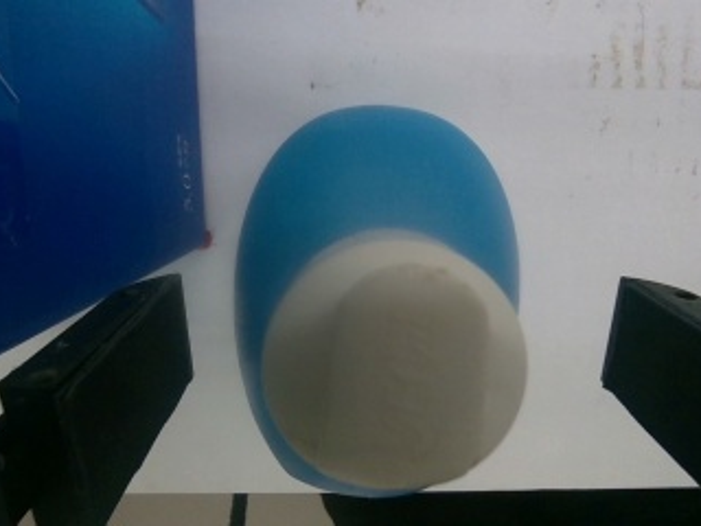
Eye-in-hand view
Find which of pixel [434, 90] and pixel [645, 443] lies farther from the camera.
Answer:
pixel [645, 443]
distance camera pixel [49, 470]
Answer in millimeters.
Answer:
61 mm
At what distance from the camera does pixel [3, 36] appear? Answer in millimeters.
Answer:
82 mm
